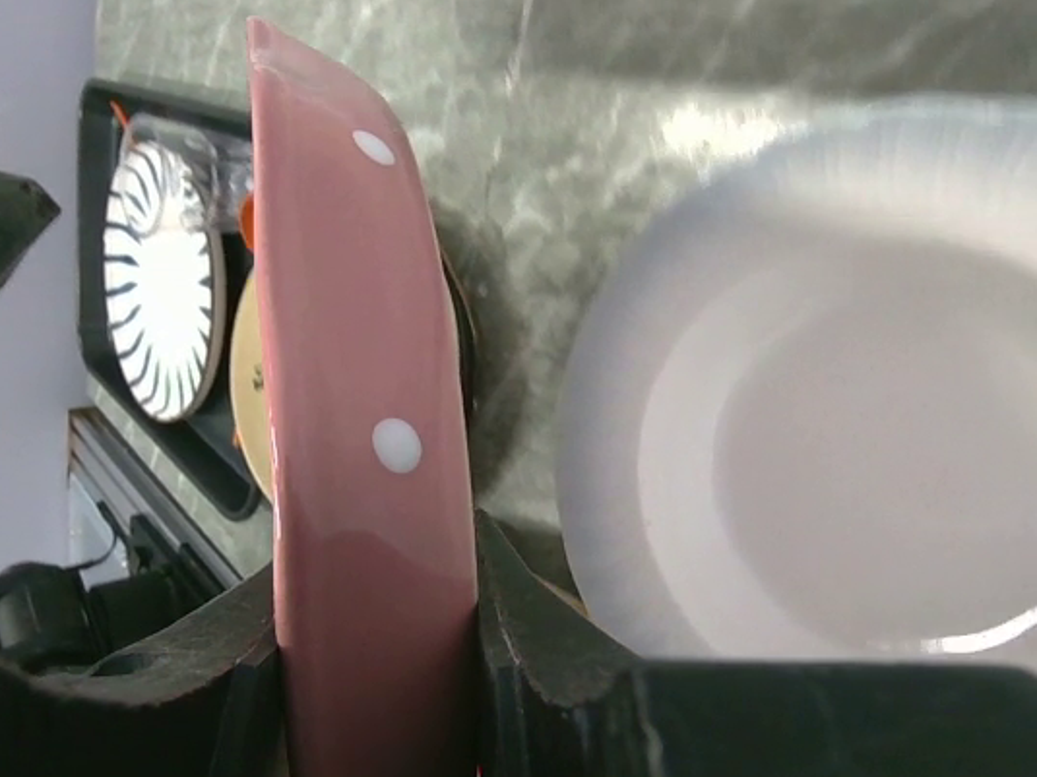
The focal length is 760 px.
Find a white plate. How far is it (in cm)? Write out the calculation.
Position in the image: (165, 279)
Endpoints: (158, 143), (171, 422)
Size in the image = √((171 - 158)² + (422 - 143)²) = 279 px
Actual size ≈ 19.0 cm
Depth = focal length × actual size / size in the image = 760 × 19.0 / 279 = 51.8 cm
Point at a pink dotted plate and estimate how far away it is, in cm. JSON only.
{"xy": [375, 564], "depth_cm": 8.8}
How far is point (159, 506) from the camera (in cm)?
63.2
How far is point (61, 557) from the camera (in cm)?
85.4
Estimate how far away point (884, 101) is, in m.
0.20
